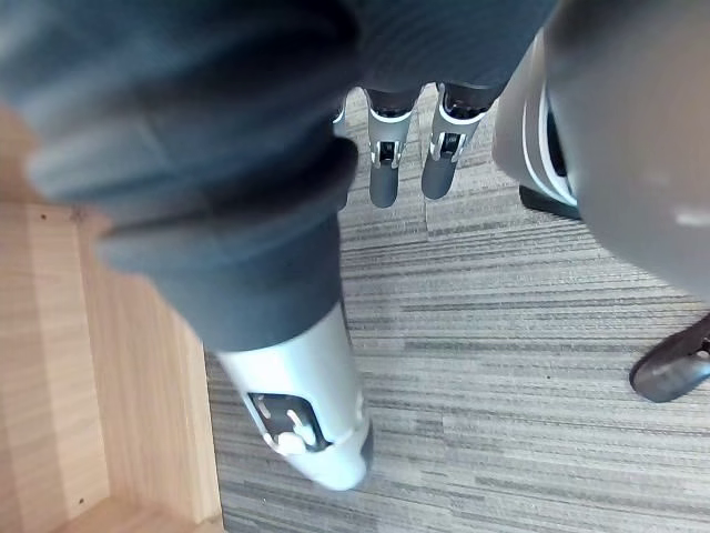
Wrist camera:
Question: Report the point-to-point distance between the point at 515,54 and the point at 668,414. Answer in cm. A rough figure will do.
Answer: approximately 65 centimetres

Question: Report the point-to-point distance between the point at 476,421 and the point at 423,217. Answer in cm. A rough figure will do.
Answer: approximately 38 centimetres

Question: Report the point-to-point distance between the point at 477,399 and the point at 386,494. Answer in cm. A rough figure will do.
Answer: approximately 28 centimetres

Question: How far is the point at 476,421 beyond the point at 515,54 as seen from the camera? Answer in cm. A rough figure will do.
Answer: approximately 54 centimetres

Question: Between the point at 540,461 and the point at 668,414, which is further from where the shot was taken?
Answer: the point at 540,461

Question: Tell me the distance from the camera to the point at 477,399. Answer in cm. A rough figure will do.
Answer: approximately 60 centimetres

